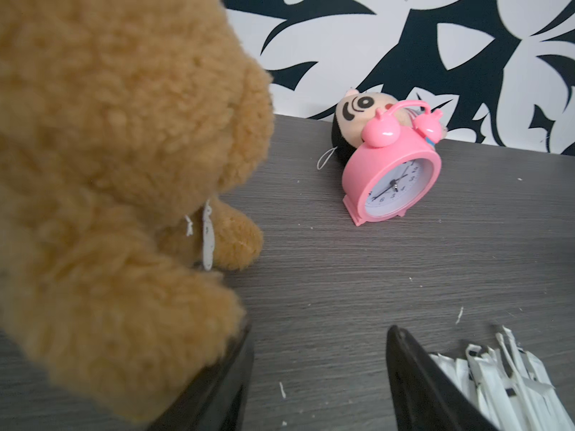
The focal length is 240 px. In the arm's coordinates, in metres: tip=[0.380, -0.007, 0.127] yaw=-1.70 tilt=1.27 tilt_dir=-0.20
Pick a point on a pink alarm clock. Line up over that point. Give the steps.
Pink alarm clock: at (391, 171)
Spot straight below the gripper: (285, 397)
Gap right in the picture ≈ 0.086 m
Gap up in the picture ≈ 0.166 m
Picture right, in the arm's axes = (cos(yaw), sin(yaw)) = (cos(-1.70), sin(-1.70)) = (-0.129, -0.992)
Picture up, in the arm's axes = (-sin(yaw), cos(yaw)) = (0.992, -0.129)
Move = gap right × picture right + gap up × picture up = 0.086 × (-0.129, -0.992) + 0.166 × (0.992, -0.129) = (0.154, -0.107) m
New position = tip + move = (0.380, -0.007) + (0.154, -0.107) = (0.534, -0.114) m
Distance to move = √(0.154² + (-0.107)²) = 0.188 m
Already lined up (within 0.02 m)? 0.188 ≥ 0.02, so no
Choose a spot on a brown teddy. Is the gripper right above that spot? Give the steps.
Brown teddy: at (118, 112)
Spot straight below the gripper: (285, 397)
Gap right in the picture ≈ -0.065 m
Gap up in the picture ≈ 0.028 m
Picture right, in the arm's axes = (cos(yaw), sin(yaw)) = (cos(-1.70), sin(-1.70)) = (-0.129, -0.992)
Picture up, in the arm's axes = (-sin(yaw), cos(yaw)) = (0.992, -0.129)
Move = gap right × picture right + gap up × picture up = -0.065 × (-0.129, -0.992) + 0.028 × (0.992, -0.129) = (0.036, 0.061) m
New position = tip + move = (0.380, -0.007) + (0.036, 0.061) = (0.416, 0.054) m
Distance to move = √(0.036² + 0.061²) = 0.071 m
Lined up (within 0.02 m)? 0.071 ≥ 0.02, so no
